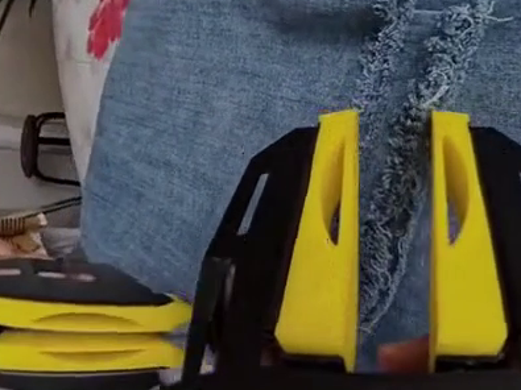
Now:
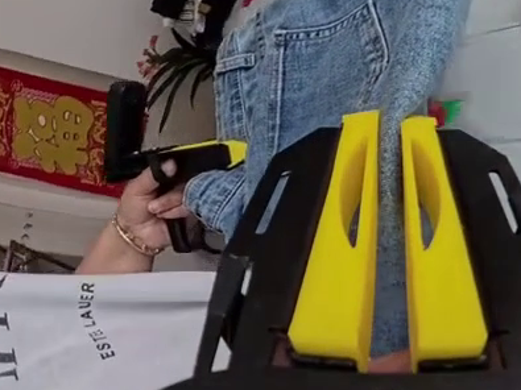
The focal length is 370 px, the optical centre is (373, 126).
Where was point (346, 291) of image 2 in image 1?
moved
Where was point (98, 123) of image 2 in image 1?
out of view
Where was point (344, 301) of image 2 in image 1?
moved
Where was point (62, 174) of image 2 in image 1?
out of view
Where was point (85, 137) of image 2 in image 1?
out of view
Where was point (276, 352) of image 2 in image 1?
on the gripper
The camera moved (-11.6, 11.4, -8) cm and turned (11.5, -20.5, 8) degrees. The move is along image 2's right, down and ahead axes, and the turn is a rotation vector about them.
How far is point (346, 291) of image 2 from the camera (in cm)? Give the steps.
Match in image 1: it moved, so can't triangulate
Estimated depth ≈ 6.8 cm
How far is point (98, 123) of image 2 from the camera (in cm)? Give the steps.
Match in image 1: out of view, so can't triangulate
Estimated depth ≈ 208.6 cm
